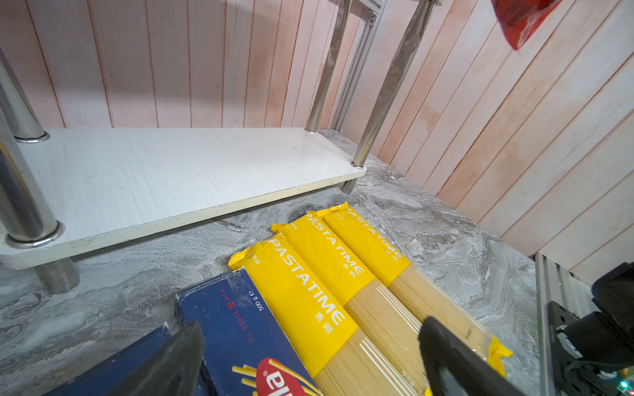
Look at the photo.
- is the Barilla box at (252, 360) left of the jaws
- Yep
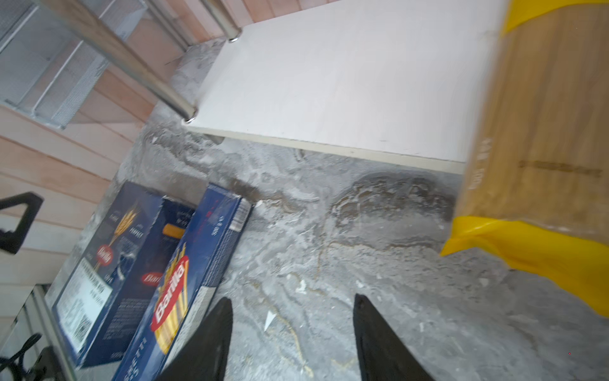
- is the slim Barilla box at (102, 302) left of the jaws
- Yep
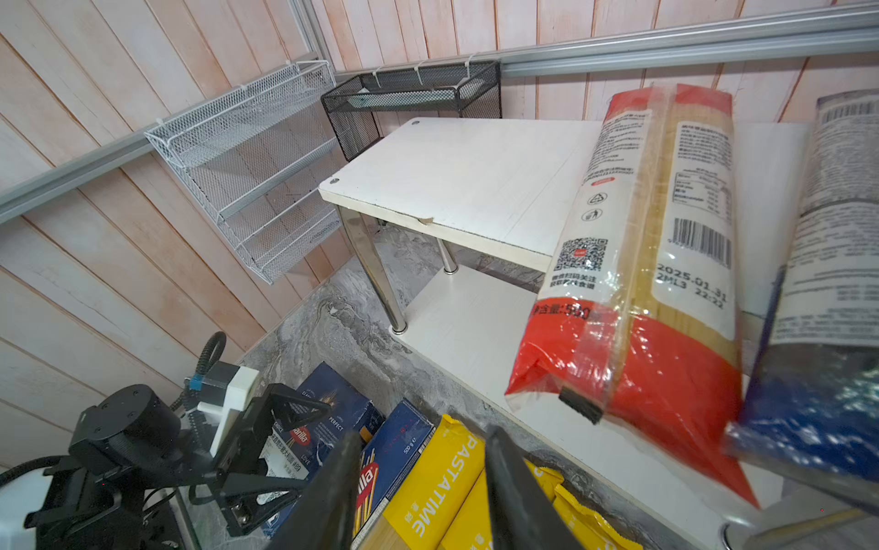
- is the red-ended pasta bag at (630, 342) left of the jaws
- Nope
